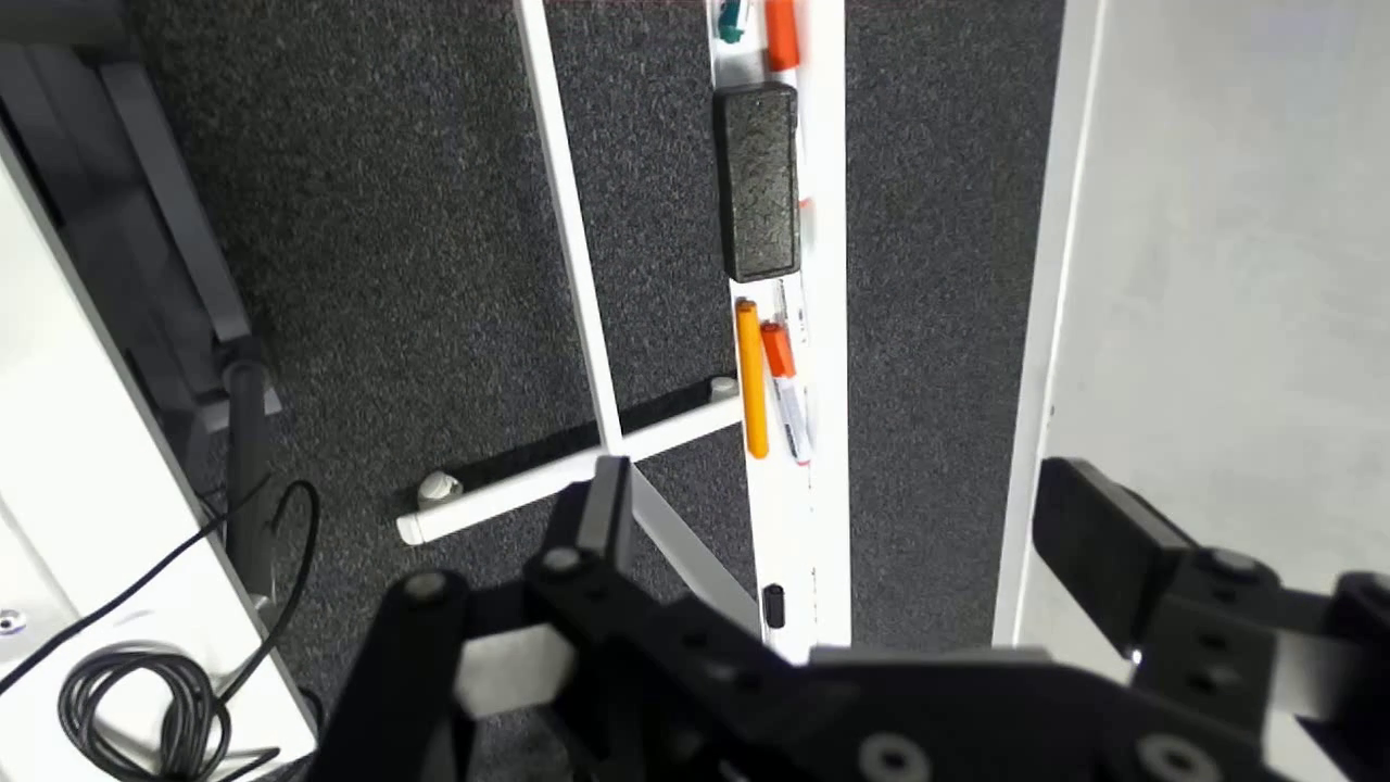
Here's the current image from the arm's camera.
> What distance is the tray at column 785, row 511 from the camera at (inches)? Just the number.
26.5
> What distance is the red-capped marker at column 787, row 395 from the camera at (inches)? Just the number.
23.9
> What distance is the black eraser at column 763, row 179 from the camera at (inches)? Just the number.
19.3
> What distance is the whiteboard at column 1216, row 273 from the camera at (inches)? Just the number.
12.1
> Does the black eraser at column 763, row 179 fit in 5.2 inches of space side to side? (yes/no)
Yes
